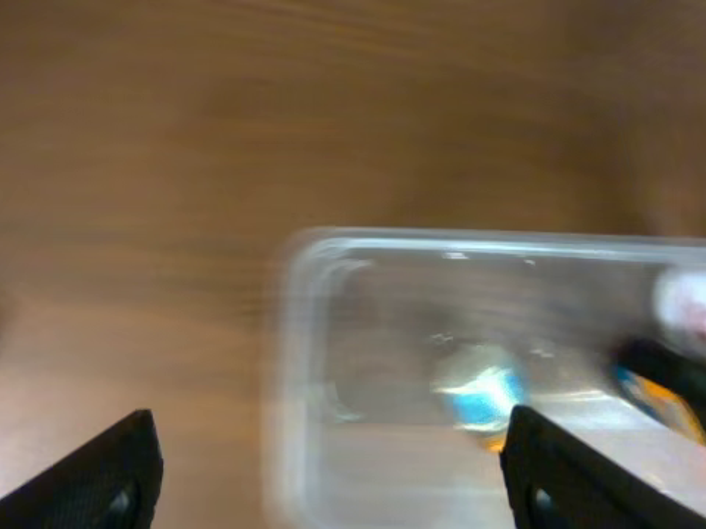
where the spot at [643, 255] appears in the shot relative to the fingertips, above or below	above
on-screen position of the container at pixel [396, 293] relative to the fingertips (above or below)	above
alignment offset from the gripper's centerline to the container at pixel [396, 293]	right 37 millimeters; down 73 millimeters
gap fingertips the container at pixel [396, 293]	205 millimeters
